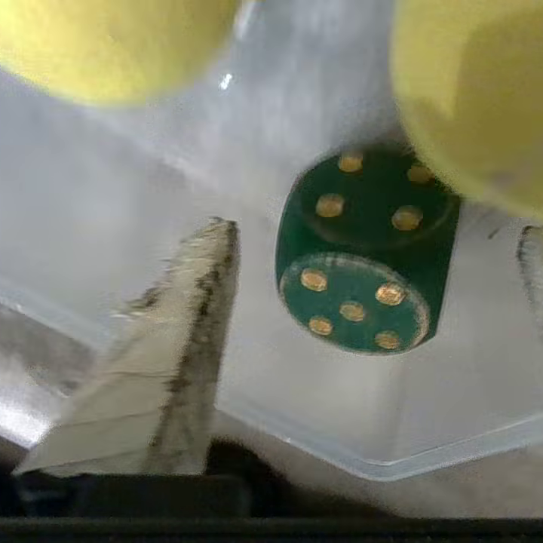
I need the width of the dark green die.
5.3 cm
